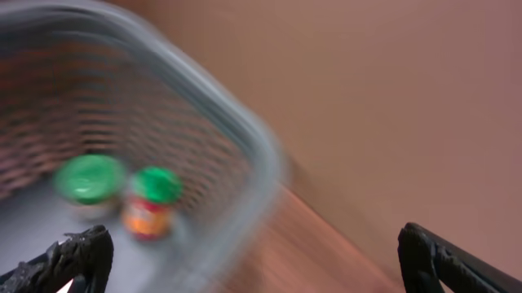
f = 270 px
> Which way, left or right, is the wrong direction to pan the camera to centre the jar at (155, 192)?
right
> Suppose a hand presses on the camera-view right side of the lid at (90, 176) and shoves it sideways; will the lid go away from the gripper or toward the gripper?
away from the gripper
